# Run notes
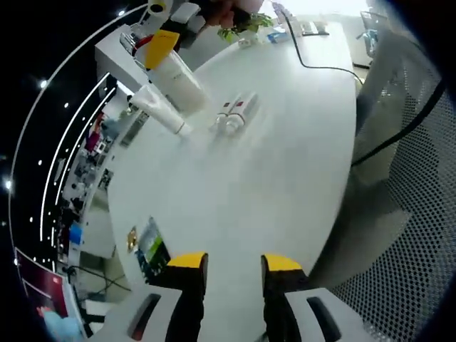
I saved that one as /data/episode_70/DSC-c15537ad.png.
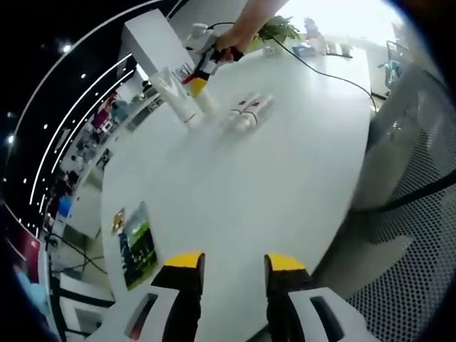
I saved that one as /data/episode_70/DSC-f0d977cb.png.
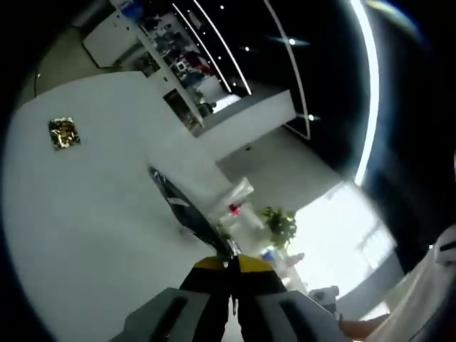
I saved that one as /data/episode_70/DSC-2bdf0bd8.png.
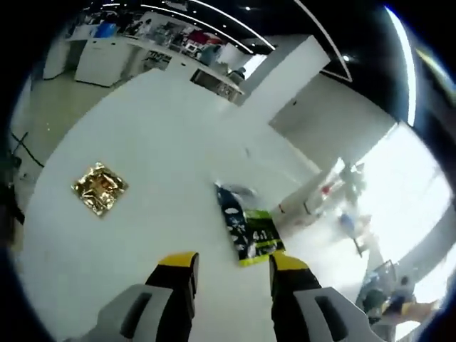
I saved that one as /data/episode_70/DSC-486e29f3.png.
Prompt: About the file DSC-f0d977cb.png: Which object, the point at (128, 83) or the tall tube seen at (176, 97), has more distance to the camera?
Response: The point at (128, 83)

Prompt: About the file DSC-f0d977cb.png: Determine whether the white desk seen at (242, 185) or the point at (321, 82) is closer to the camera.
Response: The white desk seen at (242, 185)

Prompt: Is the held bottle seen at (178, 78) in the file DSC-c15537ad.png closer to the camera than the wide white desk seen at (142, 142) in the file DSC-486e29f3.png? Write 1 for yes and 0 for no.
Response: 1

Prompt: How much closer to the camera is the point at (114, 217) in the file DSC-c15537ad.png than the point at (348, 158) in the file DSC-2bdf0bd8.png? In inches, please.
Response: 70.0 inches

